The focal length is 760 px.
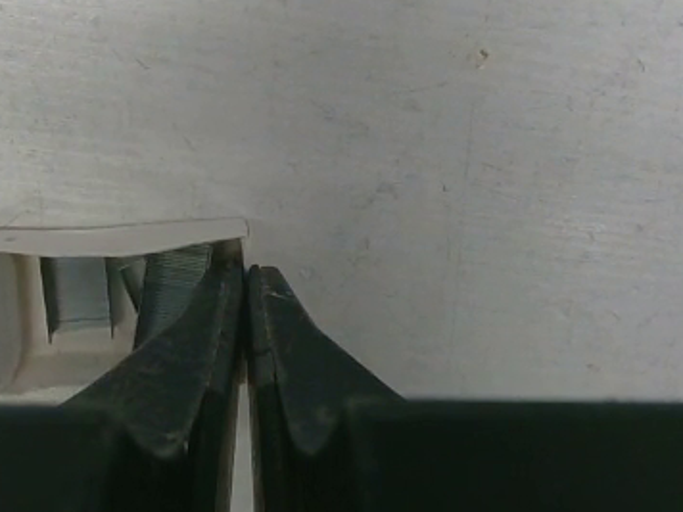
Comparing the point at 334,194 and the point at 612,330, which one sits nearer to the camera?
the point at 334,194

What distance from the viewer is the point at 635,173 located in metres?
0.16

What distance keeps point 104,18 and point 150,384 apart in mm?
79

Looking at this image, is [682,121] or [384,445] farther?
[682,121]

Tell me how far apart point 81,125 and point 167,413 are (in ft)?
0.27

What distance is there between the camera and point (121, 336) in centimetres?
15.3

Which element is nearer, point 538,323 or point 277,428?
point 277,428

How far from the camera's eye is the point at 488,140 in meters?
0.15

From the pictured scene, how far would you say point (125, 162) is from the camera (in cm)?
14.3

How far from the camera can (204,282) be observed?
13.0 centimetres

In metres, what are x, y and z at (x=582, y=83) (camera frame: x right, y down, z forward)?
(0.048, -0.035, 0.153)

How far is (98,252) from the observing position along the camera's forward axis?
14.5cm

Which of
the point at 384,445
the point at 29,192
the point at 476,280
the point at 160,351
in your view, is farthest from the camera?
the point at 476,280

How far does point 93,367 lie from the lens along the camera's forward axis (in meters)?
0.15

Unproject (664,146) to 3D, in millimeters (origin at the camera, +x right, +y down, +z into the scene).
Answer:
(66, -23, 161)

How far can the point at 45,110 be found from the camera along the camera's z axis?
5.38 inches

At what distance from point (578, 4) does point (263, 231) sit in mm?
76

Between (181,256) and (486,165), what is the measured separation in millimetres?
64

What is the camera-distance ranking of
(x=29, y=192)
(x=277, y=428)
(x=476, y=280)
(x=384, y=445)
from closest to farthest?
(x=384, y=445) → (x=277, y=428) → (x=29, y=192) → (x=476, y=280)

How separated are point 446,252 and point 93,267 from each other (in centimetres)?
7.2

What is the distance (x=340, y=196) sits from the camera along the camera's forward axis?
153mm

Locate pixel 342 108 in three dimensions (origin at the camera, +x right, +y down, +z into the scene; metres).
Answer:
(0.000, -0.029, 0.147)

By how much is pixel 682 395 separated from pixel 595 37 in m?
0.09
